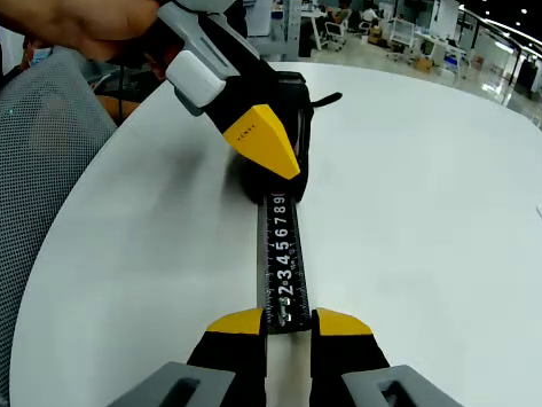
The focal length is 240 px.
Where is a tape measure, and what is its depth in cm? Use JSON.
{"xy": [285, 294], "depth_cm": 11.8}
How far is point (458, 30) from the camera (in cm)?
348.3
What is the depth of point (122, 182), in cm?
19.8
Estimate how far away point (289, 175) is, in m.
0.151
